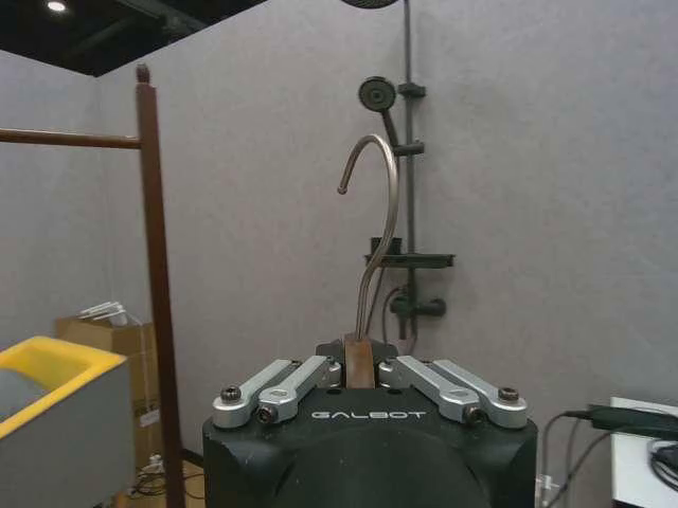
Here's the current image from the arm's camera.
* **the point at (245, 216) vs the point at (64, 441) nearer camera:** point at (64, 441)
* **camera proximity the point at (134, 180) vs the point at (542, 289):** point at (542, 289)
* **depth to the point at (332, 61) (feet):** 5.2
